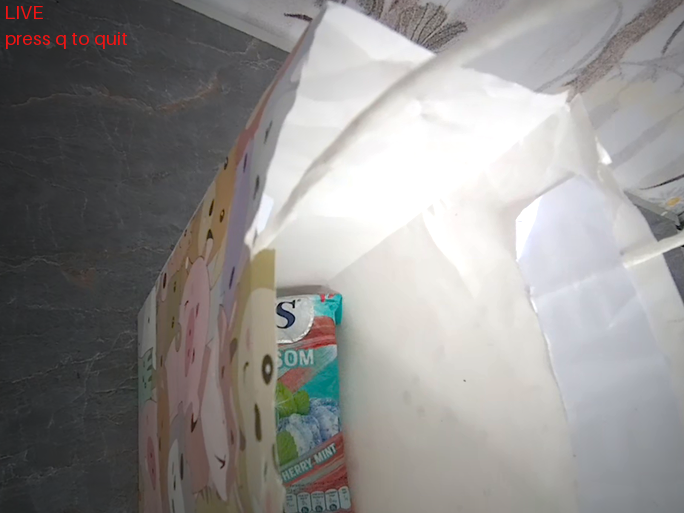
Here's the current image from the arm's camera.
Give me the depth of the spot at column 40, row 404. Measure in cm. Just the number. 28.6
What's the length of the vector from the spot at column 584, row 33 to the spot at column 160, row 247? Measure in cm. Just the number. 51.0
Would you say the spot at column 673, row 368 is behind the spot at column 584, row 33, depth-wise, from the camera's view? No.
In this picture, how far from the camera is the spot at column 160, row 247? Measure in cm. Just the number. 37.2
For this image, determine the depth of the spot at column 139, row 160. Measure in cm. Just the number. 39.1
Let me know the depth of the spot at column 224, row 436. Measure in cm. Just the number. 11.8
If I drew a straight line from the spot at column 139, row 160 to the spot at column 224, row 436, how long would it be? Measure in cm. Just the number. 32.4
